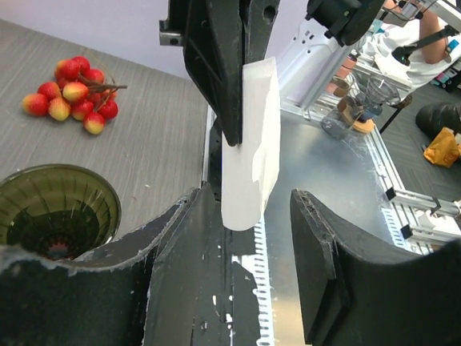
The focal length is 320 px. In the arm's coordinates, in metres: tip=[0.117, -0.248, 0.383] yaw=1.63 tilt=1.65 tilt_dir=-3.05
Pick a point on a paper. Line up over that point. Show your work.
Paper: at (250, 163)
Going straight down, the gripper lands: below the picture
Error right in the picture ~ 0.008 m
Error up in the picture ~ 0.040 m
Picture right, in the arm's axes = (cos(yaw), sin(yaw)) = (cos(1.63), sin(1.63)) = (-0.059, 0.998)
Picture up, in the arm's axes = (-sin(yaw), cos(yaw)) = (-0.998, -0.059)
Move = error right * picture right + error up * picture up = 0.008 * (-0.059, 0.998) + 0.040 * (-0.998, -0.059) = (-0.040, 0.006) m
New position = tip + move = (0.117, -0.248) + (-0.040, 0.006) = (0.077, -0.242) m
Length of the move = sqrt((-0.040)**2 + 0.006**2) = 0.040 m
Lined up already (within 0.02 m)? 0.040 >= 0.02, so no
